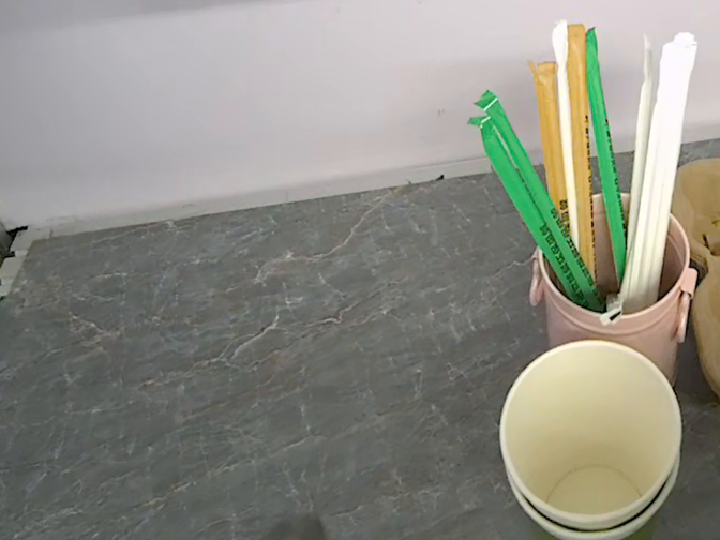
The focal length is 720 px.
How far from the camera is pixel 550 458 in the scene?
0.406 m

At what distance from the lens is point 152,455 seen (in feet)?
1.866

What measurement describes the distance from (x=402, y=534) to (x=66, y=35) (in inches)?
16.97

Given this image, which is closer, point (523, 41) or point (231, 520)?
point (231, 520)

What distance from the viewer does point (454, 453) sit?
50.4 cm

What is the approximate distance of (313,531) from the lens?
4.25 inches

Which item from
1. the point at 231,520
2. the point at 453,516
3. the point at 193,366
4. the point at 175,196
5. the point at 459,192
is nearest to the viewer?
the point at 453,516

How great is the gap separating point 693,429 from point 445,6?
1.199 feet

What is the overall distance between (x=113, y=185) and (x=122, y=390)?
20.4 cm

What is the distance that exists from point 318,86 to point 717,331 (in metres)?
0.387

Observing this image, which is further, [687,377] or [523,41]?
[523,41]

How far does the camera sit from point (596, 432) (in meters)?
0.405

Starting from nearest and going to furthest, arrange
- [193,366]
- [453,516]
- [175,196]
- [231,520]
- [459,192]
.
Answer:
[453,516] → [231,520] → [193,366] → [459,192] → [175,196]

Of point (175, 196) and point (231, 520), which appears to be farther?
point (175, 196)

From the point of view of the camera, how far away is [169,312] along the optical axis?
2.122 feet

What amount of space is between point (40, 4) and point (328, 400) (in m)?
0.349

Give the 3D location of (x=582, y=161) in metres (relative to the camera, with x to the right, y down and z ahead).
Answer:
(0.137, -0.062, 0.436)

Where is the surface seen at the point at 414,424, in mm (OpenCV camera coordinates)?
(42, 97, 526)

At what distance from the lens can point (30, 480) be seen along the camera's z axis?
0.584 meters

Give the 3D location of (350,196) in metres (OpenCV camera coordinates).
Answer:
(-0.003, -0.062, 0.680)

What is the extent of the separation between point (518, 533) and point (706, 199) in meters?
0.274

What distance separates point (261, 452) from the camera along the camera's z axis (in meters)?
0.546

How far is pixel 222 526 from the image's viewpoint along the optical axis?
0.523 meters
